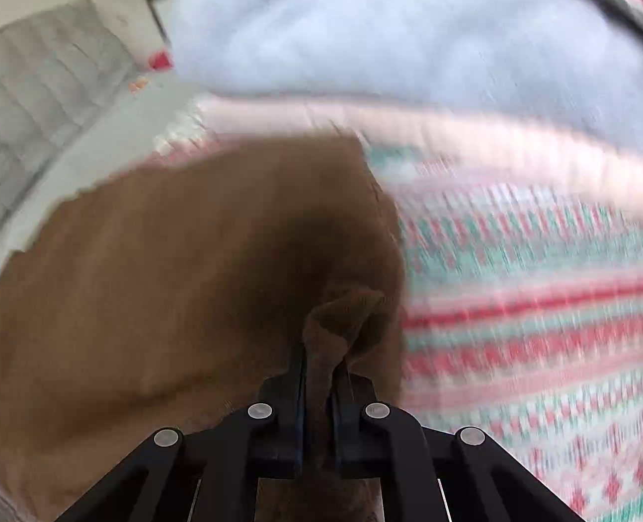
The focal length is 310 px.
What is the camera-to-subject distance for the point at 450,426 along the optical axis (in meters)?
0.139

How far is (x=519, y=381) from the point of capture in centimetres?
14.1

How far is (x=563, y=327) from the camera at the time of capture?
149 millimetres

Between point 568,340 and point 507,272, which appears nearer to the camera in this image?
point 568,340

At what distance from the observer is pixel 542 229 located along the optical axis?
19.3 cm

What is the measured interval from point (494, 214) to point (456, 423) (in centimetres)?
16.0

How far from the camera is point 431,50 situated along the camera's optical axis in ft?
0.645

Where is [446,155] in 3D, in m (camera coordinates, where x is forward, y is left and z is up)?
(0.250, -0.113, 0.096)

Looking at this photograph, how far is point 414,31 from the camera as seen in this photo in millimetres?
194

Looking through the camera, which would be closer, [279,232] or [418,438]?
[418,438]

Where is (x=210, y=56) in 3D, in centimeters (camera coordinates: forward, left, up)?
(26.5, 12.0, 22.5)

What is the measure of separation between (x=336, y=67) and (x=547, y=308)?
0.257 meters

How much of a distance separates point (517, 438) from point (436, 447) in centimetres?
10.8

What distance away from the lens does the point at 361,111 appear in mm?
259

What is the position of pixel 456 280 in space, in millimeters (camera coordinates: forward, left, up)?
(192, -91, -13)

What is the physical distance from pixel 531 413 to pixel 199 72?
1.418ft

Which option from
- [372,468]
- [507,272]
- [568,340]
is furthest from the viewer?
[507,272]

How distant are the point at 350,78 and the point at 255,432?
0.272m

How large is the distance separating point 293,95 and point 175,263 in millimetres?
205

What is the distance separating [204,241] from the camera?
177mm

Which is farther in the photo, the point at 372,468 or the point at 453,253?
the point at 453,253

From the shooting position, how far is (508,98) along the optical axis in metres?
0.186

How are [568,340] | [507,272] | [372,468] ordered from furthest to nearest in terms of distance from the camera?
[507,272] > [568,340] > [372,468]
